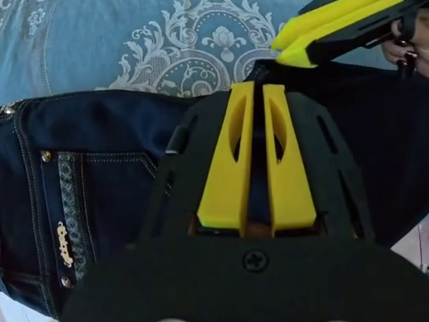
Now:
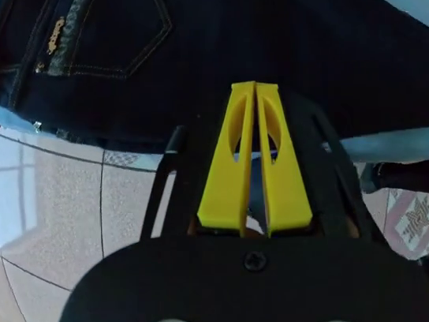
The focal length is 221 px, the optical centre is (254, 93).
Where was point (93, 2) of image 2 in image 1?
[87, 197]
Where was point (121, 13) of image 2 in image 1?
[124, 205]
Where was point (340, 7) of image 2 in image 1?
[352, 108]
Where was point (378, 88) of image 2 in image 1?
[404, 179]
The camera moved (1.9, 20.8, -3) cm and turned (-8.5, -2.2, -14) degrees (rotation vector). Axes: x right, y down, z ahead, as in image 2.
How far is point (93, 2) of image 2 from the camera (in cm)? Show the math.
In image 1: (87, 197)
Lens distortion: too large to triangulate
Depth ≈ 30.5 cm
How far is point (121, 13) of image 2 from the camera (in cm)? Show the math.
In image 1: (124, 205)
Lens distortion: too large to triangulate
Depth ≈ 32.3 cm
